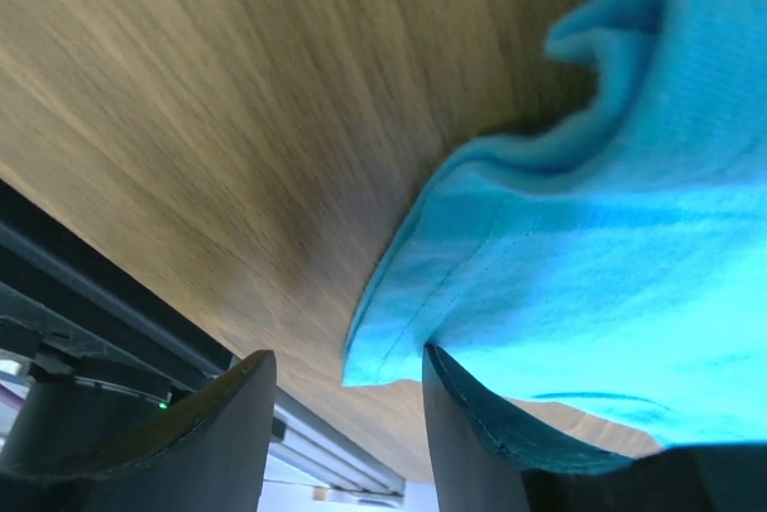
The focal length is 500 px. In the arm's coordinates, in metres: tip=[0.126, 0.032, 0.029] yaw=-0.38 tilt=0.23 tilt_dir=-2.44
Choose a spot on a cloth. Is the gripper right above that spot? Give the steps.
Cloth: pixel (583, 261)
Going straight down, the gripper lands at: (349, 345)
Error right in the picture: about 0.049 m
Error up in the picture: about 0.058 m
Picture right, in the arm's axes = (cos(yaw), sin(yaw)) = (cos(-0.38), sin(-0.38)) = (0.929, -0.371)
Picture up, in the arm's axes = (-sin(yaw), cos(yaw)) = (0.371, 0.929)
Move = error right * picture right + error up * picture up = 0.049 * (0.929, -0.371) + 0.058 * (0.371, 0.929) = (0.067, 0.036) m
Target = tip + move = (0.126, 0.032) + (0.067, 0.036) = (0.193, 0.068) m
Length of the move = sqrt(0.067^2 + 0.036^2) = 0.076 m
Lined up (within 0.02 m)? 0.076 >= 0.02, so no
